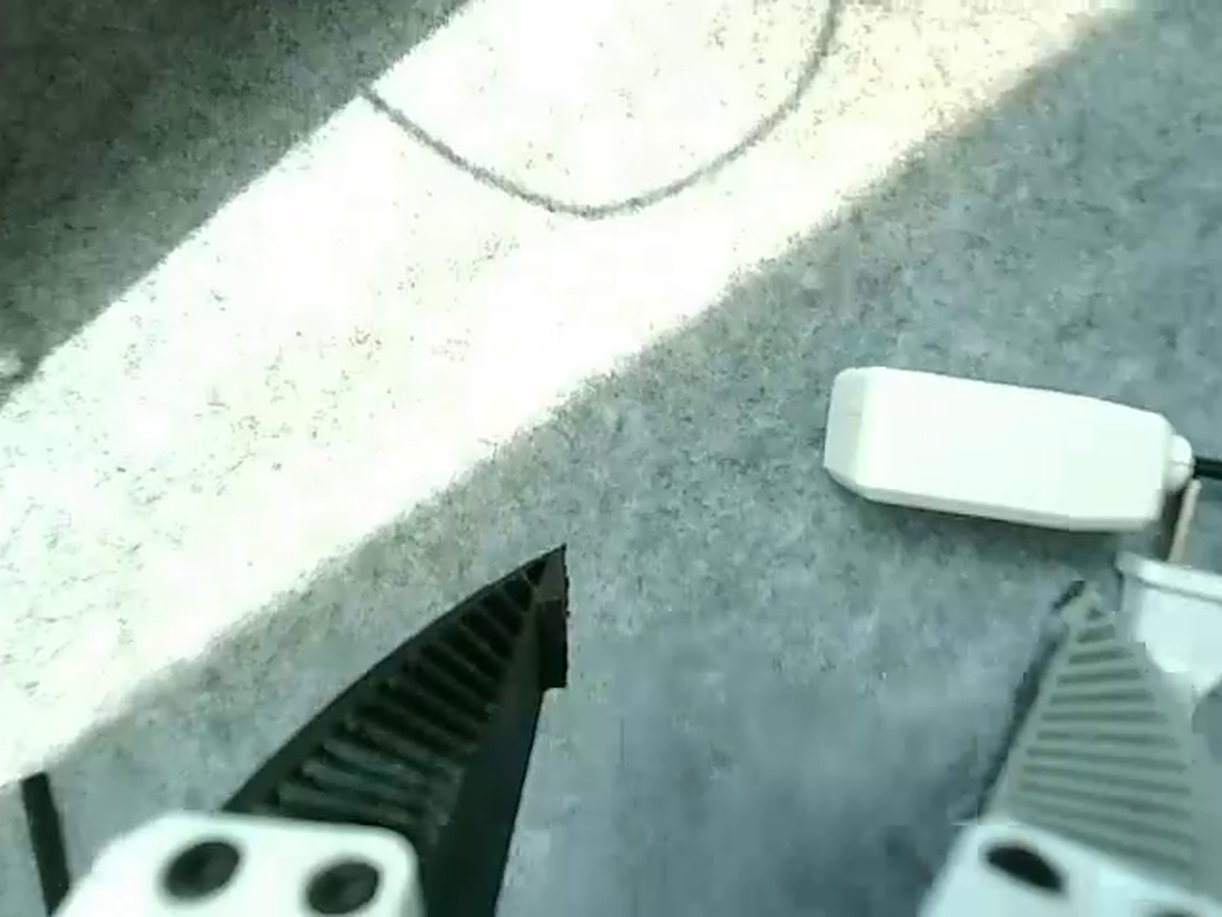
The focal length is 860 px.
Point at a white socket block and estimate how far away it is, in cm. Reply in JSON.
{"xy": [1003, 449], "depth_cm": 13.4}
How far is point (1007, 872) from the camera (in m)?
0.071
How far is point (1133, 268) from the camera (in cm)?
15.8
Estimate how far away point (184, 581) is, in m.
0.189
